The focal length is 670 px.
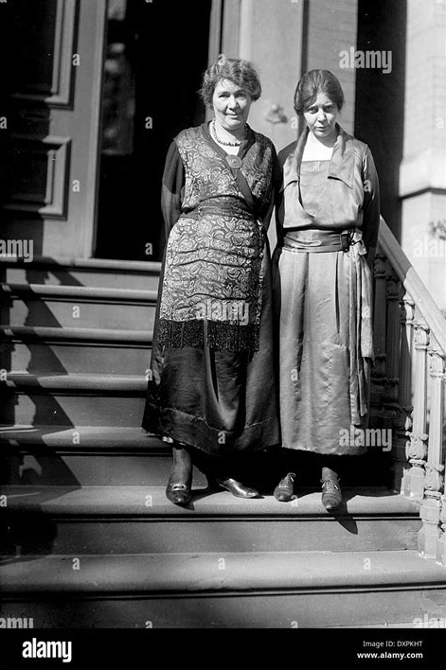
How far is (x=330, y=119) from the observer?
298cm

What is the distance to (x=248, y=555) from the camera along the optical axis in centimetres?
279

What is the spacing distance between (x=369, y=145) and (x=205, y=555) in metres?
3.78

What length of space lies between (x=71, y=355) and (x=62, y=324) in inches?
14.1

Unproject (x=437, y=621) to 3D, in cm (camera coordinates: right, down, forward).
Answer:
(89, 118, 274)

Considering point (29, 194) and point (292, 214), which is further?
point (29, 194)

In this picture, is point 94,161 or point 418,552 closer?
point 418,552

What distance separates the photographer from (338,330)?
9.66 feet

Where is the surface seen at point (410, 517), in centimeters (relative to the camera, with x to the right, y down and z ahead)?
(85, 83, 303)

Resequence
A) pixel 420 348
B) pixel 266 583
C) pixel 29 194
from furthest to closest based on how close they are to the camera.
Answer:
1. pixel 29 194
2. pixel 420 348
3. pixel 266 583

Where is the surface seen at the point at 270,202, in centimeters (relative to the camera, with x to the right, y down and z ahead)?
(22, -61, 306)

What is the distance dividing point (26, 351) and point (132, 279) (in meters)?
1.13

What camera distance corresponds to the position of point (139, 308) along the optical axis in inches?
154

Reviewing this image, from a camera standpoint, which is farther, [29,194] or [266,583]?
[29,194]

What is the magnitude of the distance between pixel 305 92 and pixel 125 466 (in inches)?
73.4

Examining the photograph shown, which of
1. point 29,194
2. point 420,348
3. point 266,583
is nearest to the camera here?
point 266,583

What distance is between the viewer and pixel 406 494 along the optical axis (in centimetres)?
315

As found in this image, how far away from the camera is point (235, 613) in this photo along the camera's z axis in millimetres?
2592

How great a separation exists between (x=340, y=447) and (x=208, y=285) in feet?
2.98

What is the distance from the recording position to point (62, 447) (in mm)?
2945

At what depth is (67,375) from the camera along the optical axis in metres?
3.32

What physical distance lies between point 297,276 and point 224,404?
67 cm

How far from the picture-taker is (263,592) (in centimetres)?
263
